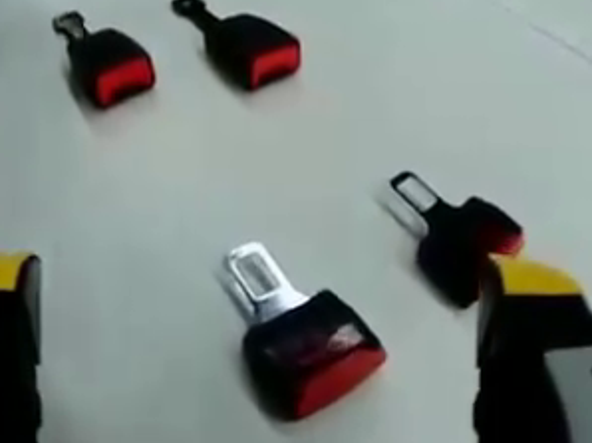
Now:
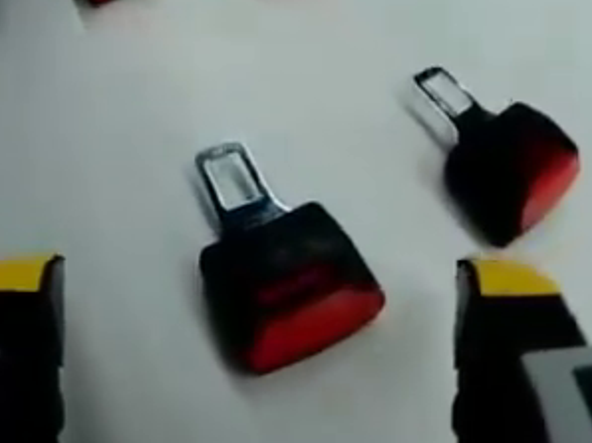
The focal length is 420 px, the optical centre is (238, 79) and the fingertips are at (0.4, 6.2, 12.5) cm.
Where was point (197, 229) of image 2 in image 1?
[232, 318]
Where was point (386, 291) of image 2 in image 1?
[386, 349]
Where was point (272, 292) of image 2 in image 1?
[309, 359]
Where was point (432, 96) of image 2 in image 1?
[404, 196]
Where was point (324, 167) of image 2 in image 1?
[323, 259]
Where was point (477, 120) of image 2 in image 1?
[442, 213]
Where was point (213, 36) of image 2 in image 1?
[214, 145]
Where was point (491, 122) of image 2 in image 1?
[453, 214]
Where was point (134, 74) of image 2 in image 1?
[149, 181]
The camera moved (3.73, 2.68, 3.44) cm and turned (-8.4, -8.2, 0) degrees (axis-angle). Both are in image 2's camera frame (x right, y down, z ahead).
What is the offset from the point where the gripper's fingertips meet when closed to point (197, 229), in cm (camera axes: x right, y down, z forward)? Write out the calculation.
Match in image 1: (232, 318)
Lens distortion: large, but it has little effect on this depth
Without the rotation = (232, 318) rotated by (8.4, 8.2, 0) degrees = (291, 244)
Parallax in x = 291 − 197 = 94 px
Pixels from centre = 291 − 238 = 53 px
Depth = (focal length × move right − pixels from centre × move ahead) / parallax = (420 × 3.73 − 53 × 3.44) / 94 = (1566.6 − 182.32) / 94 = 1384.28 / 94 = 14.7 cm
Right of the camera ≈ -1.5 cm
Down from the camera ≈ 5.5 cm
Offset = (right, down, depth) − fingertips = (-1.5, 5.5, 14.7) − (0.4, 6.2, 12.5) = (-1.9, -0.7, 2.2) cm
Would closing now pinch that exact spot? no
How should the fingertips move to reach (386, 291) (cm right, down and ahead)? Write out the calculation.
Match in image 1: (386, 349)
Lens distortion: too large to triangulate
Depth by eye ≈ 13.2 cm
Right of the camera ≈ 5.4 cm
Down from the camera ≈ 7.7 cm
Offset = (right, down, depth) − fingertips = (5.4, 7.7, 13.2) − (0.4, 6.2, 12.5) = (5.0, 1.5, 0.7) cm
Would closing now pinch that exact spot? maybe
